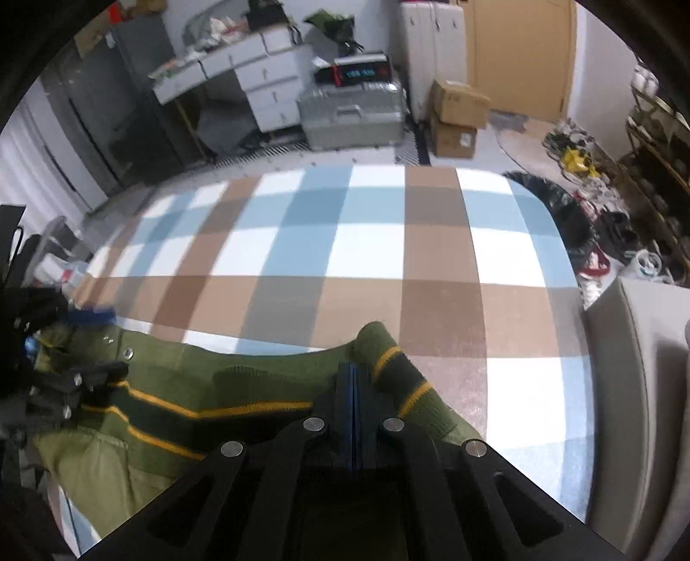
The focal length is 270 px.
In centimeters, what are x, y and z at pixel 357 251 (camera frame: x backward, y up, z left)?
(-22.8, 3.6, -0.5)

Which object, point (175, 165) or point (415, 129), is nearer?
point (415, 129)

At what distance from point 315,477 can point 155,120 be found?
1.85m

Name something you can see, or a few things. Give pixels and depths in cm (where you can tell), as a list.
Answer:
- dark bag (565, 216): 40.9 cm
- garment (388, 358)
- grey suitcase (352, 119): 91.2 cm

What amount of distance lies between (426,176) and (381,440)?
0.900 feet

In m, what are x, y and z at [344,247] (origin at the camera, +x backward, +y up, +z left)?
(-0.234, 0.041, 0.006)

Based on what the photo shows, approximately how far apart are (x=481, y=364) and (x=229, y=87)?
1.69 metres

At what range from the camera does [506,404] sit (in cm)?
14.0

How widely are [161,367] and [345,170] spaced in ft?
0.94

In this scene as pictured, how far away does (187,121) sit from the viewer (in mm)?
1133

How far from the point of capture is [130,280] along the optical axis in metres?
0.27

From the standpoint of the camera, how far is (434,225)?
23.0 cm

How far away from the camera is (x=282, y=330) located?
19.9 centimetres

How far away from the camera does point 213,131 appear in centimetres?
118.3

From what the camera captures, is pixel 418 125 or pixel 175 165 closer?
pixel 418 125

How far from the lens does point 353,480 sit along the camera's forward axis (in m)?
0.06

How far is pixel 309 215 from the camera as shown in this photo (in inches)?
10.41

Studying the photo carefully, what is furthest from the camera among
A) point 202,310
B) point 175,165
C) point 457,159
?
point 175,165
